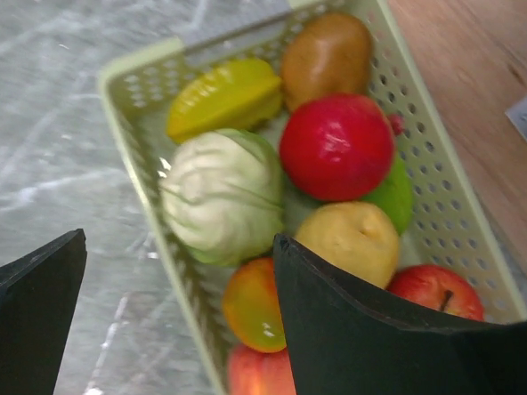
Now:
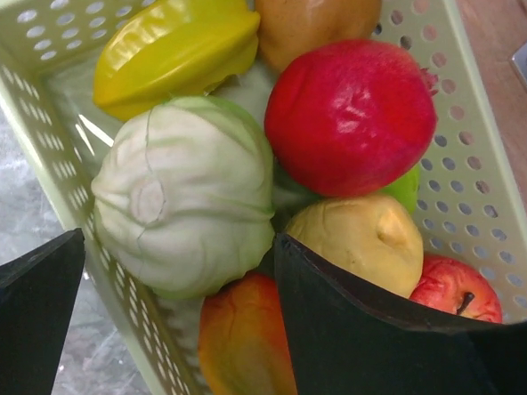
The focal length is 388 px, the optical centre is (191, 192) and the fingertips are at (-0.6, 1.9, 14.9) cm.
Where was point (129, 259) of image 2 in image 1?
[179, 227]
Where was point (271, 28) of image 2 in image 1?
[290, 88]
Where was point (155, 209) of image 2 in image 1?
[195, 190]
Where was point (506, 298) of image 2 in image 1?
[487, 300]
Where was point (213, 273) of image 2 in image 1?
[233, 238]
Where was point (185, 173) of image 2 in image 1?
[215, 169]
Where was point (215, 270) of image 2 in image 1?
[235, 237]
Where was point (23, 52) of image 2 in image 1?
[124, 101]
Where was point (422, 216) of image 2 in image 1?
[422, 236]
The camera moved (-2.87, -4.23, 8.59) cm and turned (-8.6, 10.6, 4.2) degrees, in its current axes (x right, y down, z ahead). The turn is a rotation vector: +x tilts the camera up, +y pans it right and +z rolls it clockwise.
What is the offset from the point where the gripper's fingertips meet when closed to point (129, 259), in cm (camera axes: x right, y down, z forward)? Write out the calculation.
Same point in image 1: (179, 227)
Lens distortion: small
Without the rotation = (179, 227) rotated by (8.6, -10.6, -4.2) degrees = (106, 172)
Disparity in y = 172 − 259 = -87 px
Pixels from centre = 172 − 192 = -20 px
Depth = (focal length × move down − pixels from centre × move ahead) / disparity = (388 × (-4.23) − (-20) × 8.59) / (-87) = (-1641.24 − (-171.8)) / (-87) = -1469.44 / (-87) = 16.9 cm
Right of the camera = (x − centre x) × depth / focal length = (129 − 191) × 16.9 / 388 = -2.7 cm
Down from the camera = (y − centre y) × depth / focal length = (259 − 192) × 16.9 / 388 = 2.9 cm
From the fingertips = (right, down, depth) − fingertips = (-2.7, 2.9, 16.9) − (-0.6, 1.9, 14.9) = (-2.1, 1.0, 2.0) cm
Would the fingertips close on that exact spot? no
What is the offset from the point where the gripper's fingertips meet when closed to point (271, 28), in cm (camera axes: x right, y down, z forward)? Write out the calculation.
Same point in image 1: (290, 88)
Lens distortion: small
Without the rotation = (290, 88) rotated by (8.6, -10.6, -4.2) degrees = (209, 22)
Disparity in x = 209 − 271 = -62 px
Pixels from centre = 209 − 191 = 18 px
Depth = (focal length × move right − pixels from centre × move ahead) / disparity = (388 × (-2.87) − 18 × 8.59) / (-62) = (-1113.56 − 154.62) / (-62) = -1268.18 / (-62) = 20.5 cm
Right of the camera = (x − centre x) × depth / focal length = (271 − 191) × 20.5 / 388 = 4.2 cm
Down from the camera = (y − centre y) × depth / focal length = (28 − 192) × 20.5 / 388 = -8.7 cm
From the fingertips = (right, down, depth) − fingertips = (4.2, -8.7, 20.5) − (-0.6, 1.9, 14.9) = (4.8, -10.6, 5.6) cm
Would the fingertips close on that exact spot? no
